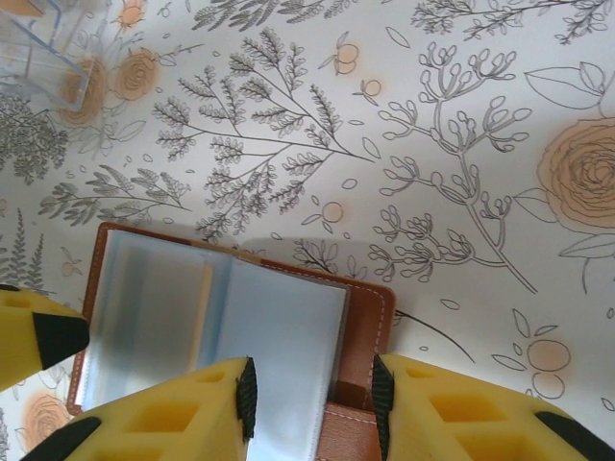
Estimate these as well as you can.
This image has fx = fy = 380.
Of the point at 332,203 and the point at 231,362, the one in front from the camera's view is the point at 231,362.
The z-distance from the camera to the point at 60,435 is 2 inches.
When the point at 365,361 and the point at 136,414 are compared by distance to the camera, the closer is the point at 136,414.
